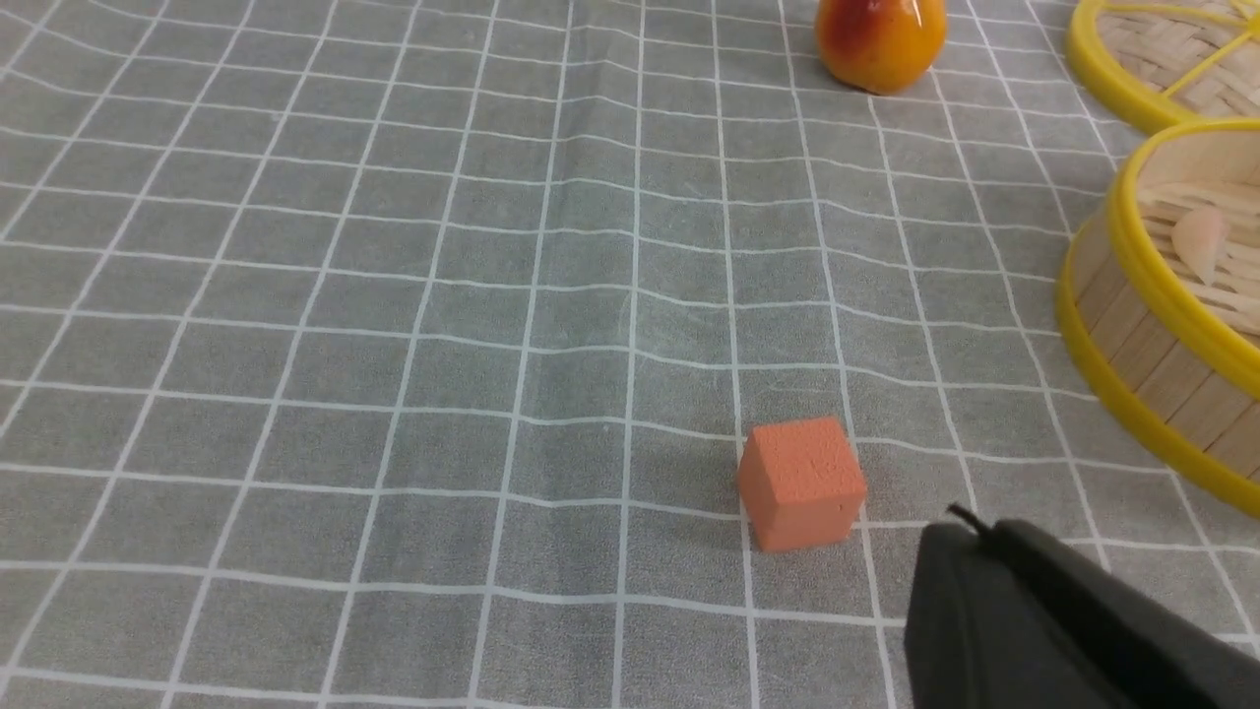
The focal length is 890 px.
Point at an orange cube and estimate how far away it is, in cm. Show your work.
Location: (802, 483)
Edges: (790, 421), (813, 546)
Size in pixels = √((813 − 790)² + (546 − 421)²) = 127 px
True size ≈ 4.9 cm
Depth = focal length × true size ÷ size in pixels = 890 × 4.9 ÷ 127 = 34.3 cm
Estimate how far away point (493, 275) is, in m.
0.424
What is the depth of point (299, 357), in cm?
38.0
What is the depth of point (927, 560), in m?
0.111
